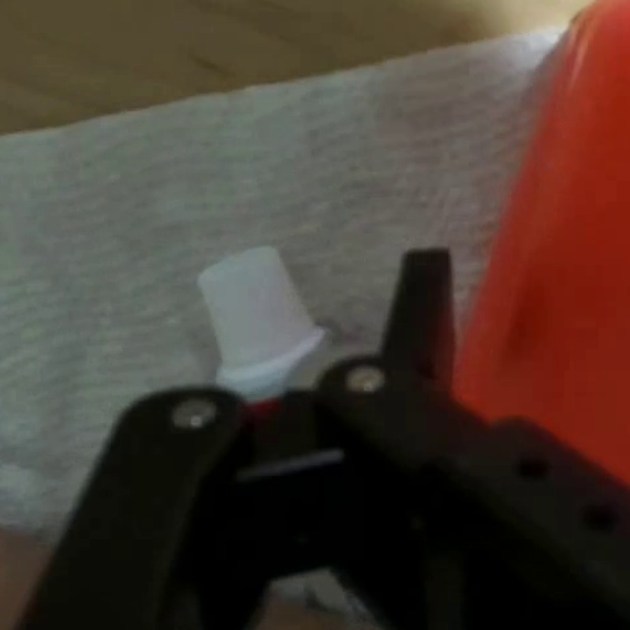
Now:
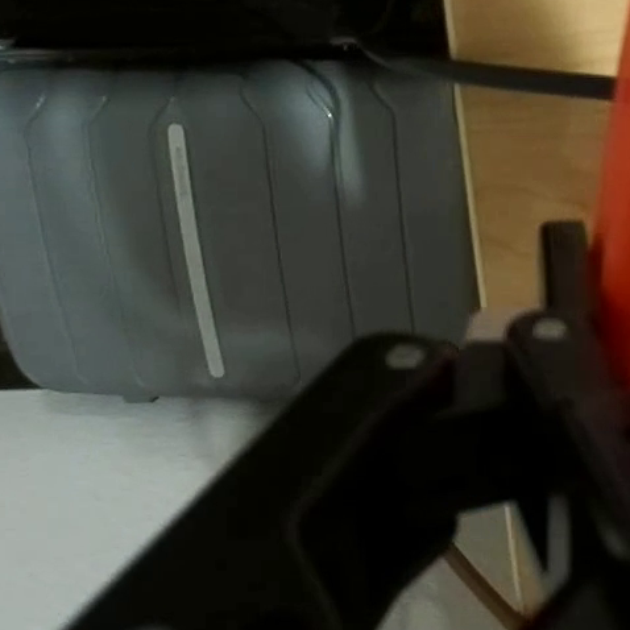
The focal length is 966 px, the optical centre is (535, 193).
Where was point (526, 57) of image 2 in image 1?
out of view
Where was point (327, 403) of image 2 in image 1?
on the gripper
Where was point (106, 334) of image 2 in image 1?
out of view
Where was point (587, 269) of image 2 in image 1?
on the gripper
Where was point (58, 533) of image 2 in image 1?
out of view
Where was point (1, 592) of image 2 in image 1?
out of view
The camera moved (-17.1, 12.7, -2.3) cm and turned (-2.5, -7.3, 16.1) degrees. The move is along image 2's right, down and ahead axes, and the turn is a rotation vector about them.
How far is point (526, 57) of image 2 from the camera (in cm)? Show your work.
Match in image 1: out of view, so can't triangulate
Estimated depth ≈ 26.4 cm
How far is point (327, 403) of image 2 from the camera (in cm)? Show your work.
Match in image 1: it moves with the camera, so can't triangulate
Estimated depth ≈ 10.9 cm
